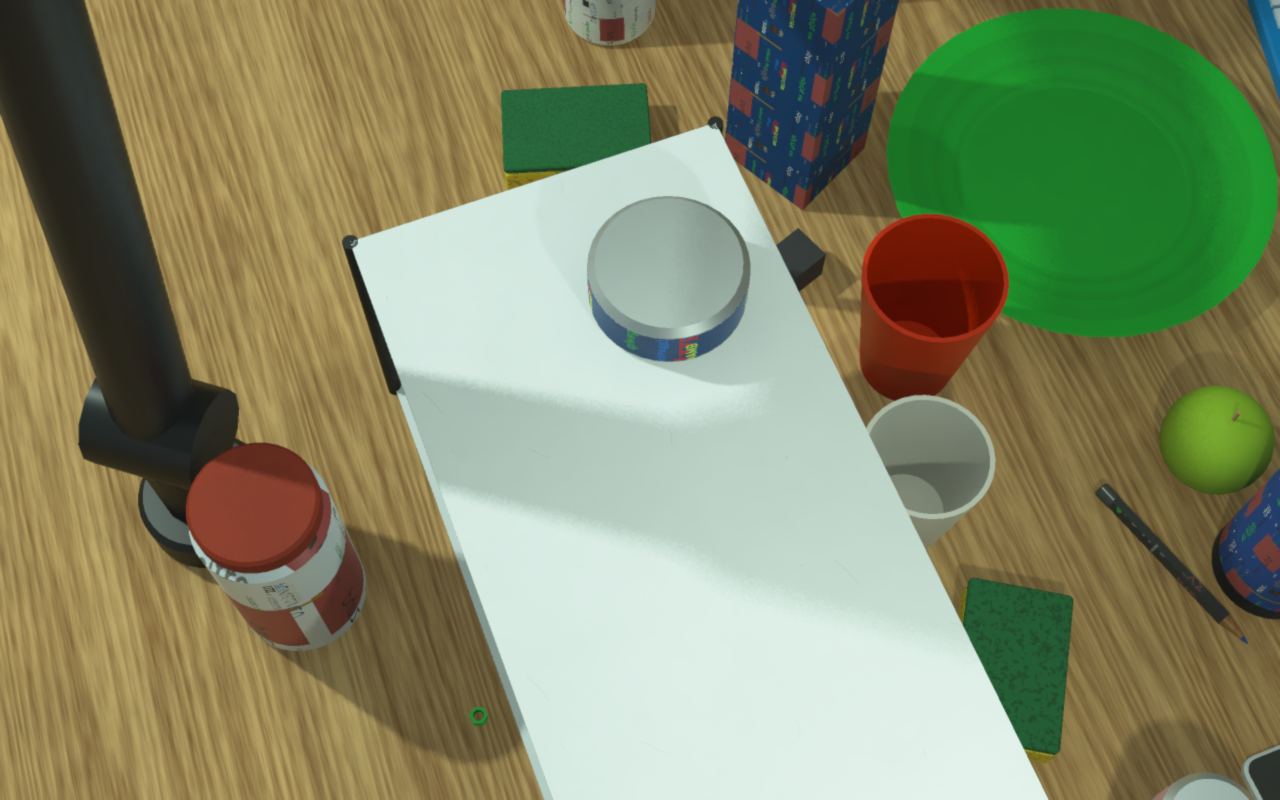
Query: Can you tell how far pixel x=774, y=565 is from the camera? I need it in cm. Digits only.
Result: 80.3
Query: Who's farther from the camera here, the sponge located at x=569, y=128 or the can located at x=668, y=278?
Result: sponge
Query: Depth check: which is nearer the camera, pixel x=599, y=612 or the plate located at x=1089, y=167?
Result: pixel x=599, y=612
Query: How far do you reckon the sponge located at x=569, y=128 is from pixel x=774, y=565? I need it in cm. Digits only.
Result: 41.8
Query: camera to the cube located at x=801, y=258 distance pls
I need it in cm. Digits only.
Result: 106.1
Query: How far into the scene is pixel x=975, y=27, counting from the camera? I need it in cm. Digits only.
Result: 114.6
